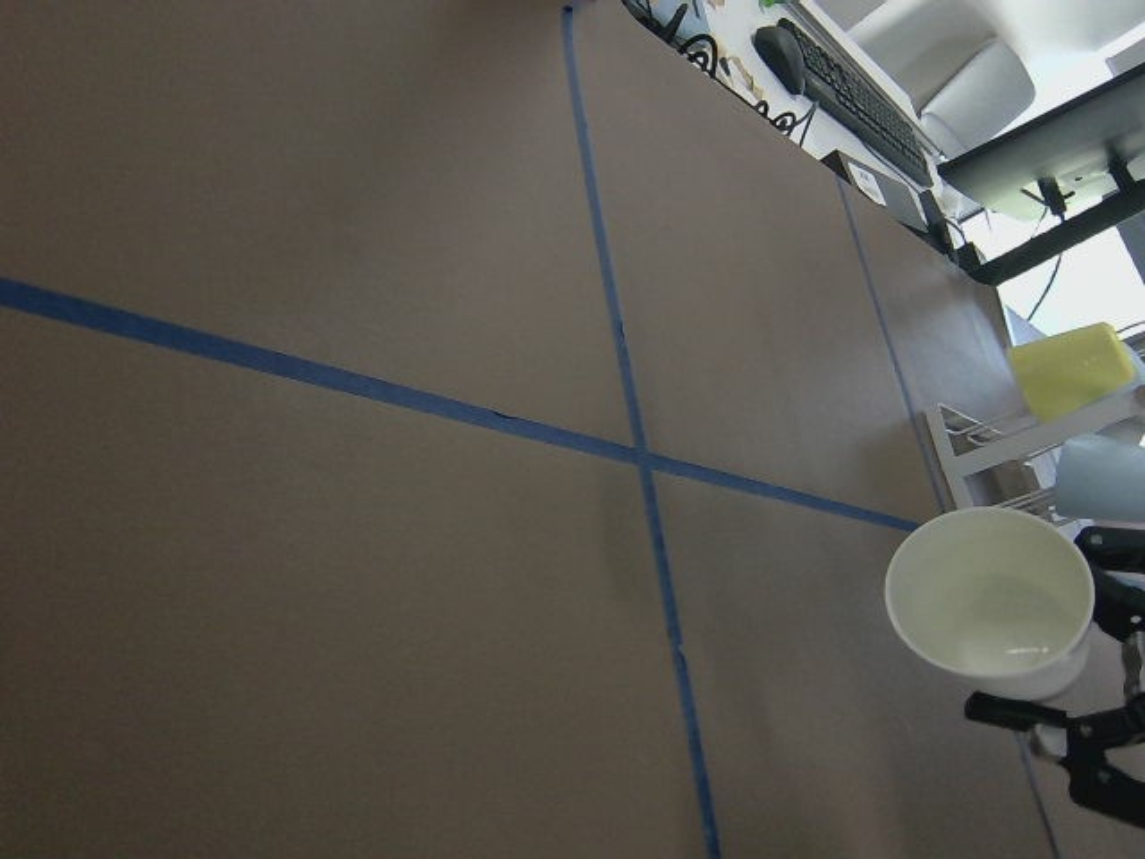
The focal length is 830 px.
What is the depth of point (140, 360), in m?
0.280
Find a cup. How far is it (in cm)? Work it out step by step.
Pixel: (988, 589)
Edges: (976, 685), (1001, 508)
Span in the image = sqrt((1001 - 976)**2 + (685 - 508)**2) = 179 px
Actual span ~ 8.2 cm
Distance = focal length * actual span / span in the image = 830 * 8.2 / 179 = 38.0 cm
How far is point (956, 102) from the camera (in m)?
2.404
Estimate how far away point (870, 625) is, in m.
0.555
